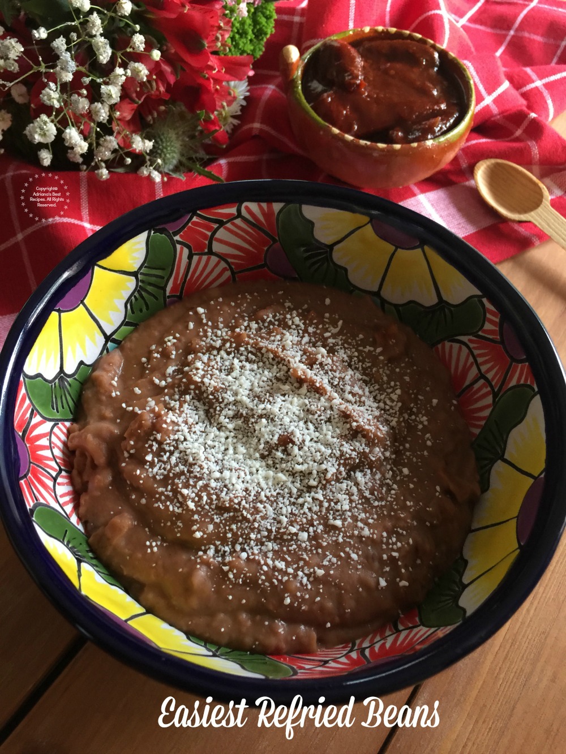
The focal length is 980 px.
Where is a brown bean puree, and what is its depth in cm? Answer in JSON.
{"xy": [274, 466], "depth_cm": 49.7}
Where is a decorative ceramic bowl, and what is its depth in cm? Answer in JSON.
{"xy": [365, 151], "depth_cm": 55.7}
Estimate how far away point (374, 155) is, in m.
0.559
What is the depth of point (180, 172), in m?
0.601
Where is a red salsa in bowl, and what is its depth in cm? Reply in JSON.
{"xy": [382, 89], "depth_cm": 57.5}
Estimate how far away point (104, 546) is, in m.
0.473
